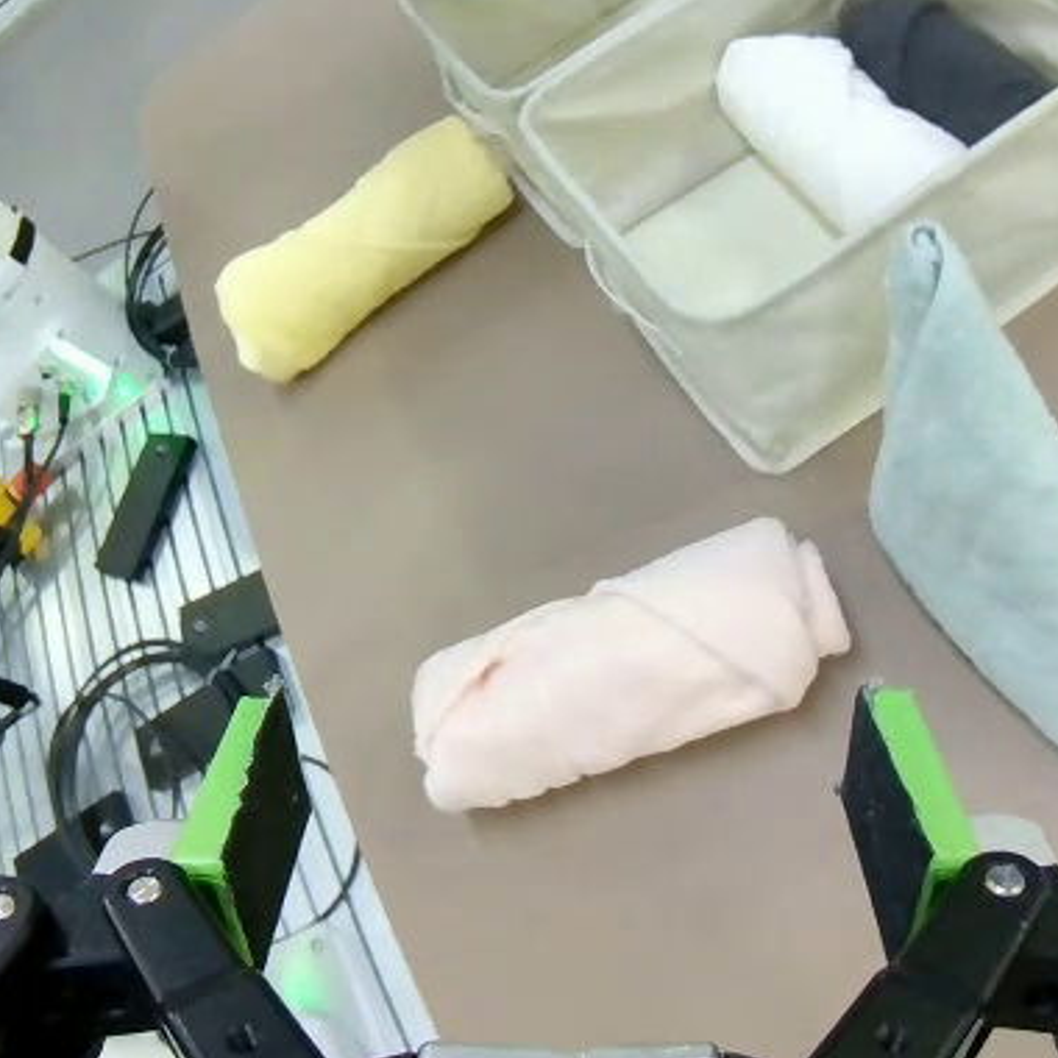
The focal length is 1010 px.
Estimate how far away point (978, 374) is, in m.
0.350
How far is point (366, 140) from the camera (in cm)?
83.0
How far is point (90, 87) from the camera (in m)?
3.134
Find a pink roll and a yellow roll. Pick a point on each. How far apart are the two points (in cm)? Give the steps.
Pink roll: pixel (691, 647), depth ≈ 44.4 cm
Yellow roll: pixel (293, 293), depth ≈ 67.2 cm
Difference in the image plane ≈ 30.8 cm
Depth difference = 67.2 - 44.4 = 22.8 cm
Total distance = √(difference in the image plane² + depth difference²) = √(30.8² + 22.8²) = 38.3 cm
